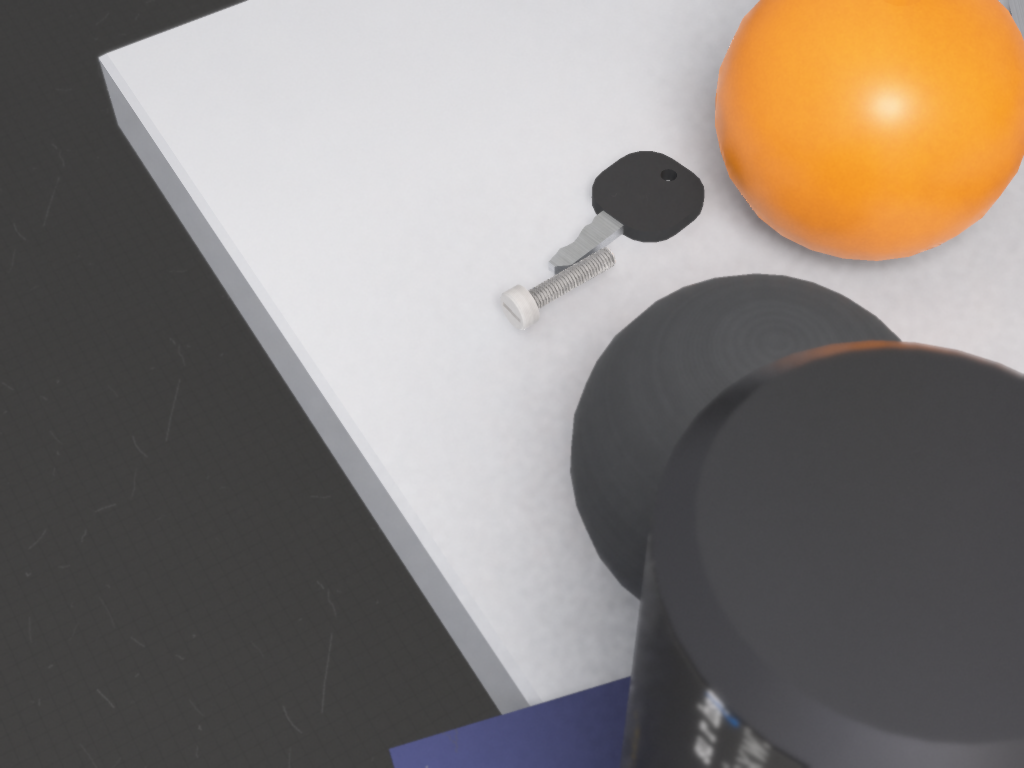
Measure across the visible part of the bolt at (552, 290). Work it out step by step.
True size ~ 2.9 cm
Edges: (505, 314), (615, 259)
Apparent size = sqrt((615 - 505)**2 + (314 - 259)**2) = 123 px
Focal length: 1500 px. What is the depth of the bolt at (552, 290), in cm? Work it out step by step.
Depth = focal length * true size / apparent size = 1500 * 2.9 / 123 = 35.4 cm
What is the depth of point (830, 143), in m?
0.305
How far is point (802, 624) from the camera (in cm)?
14.0
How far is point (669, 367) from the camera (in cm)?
24.9
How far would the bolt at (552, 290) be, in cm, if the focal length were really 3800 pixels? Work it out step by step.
Depth = focal length * true size / apparent size = 3800 * 2.9 / 123 = 89.6 cm
